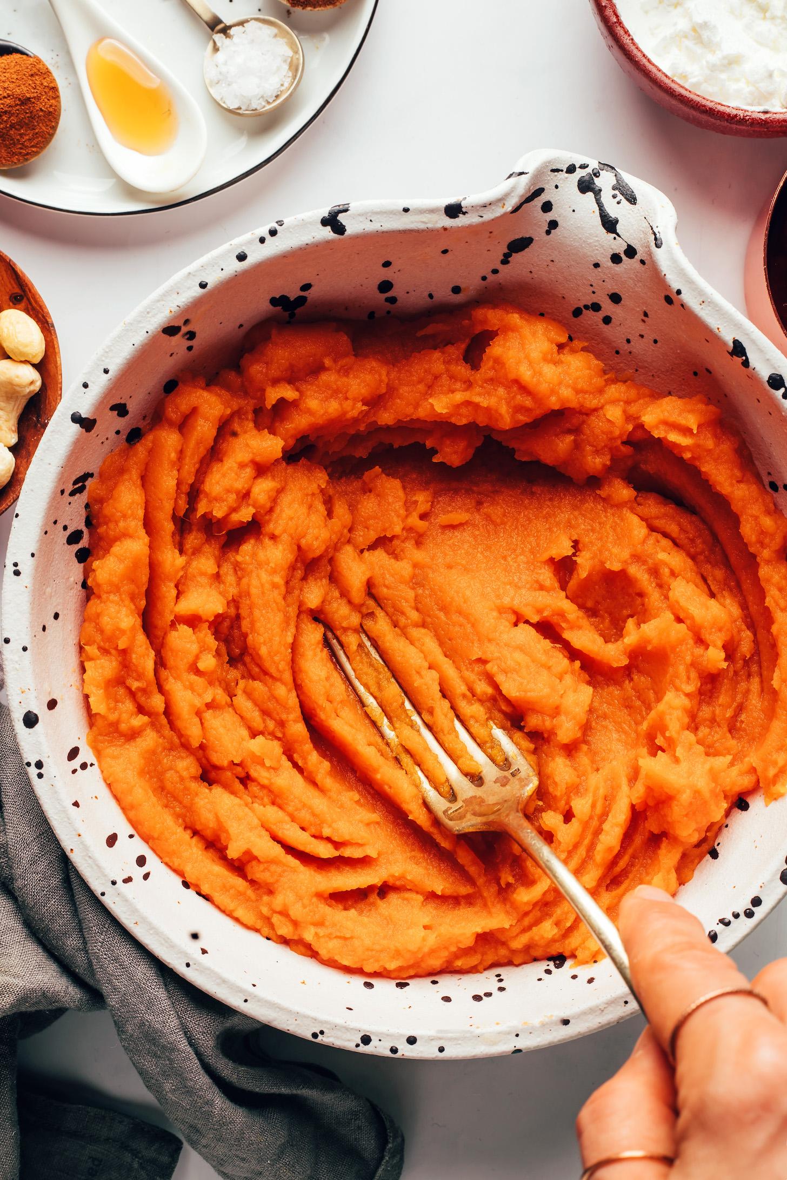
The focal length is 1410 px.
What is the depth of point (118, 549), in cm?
38.2
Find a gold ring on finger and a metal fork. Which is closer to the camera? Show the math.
Gold ring on finger: at (704, 1003), depth ≈ 28.4 cm
Metal fork: at (482, 798), depth ≈ 40.7 cm
Compare the depths: 28.4 < 40.7
Closer to the camera: gold ring on finger
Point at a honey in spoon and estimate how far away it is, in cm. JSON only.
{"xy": [131, 98], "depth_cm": 43.9}
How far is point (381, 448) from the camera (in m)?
0.434
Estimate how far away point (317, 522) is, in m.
0.411
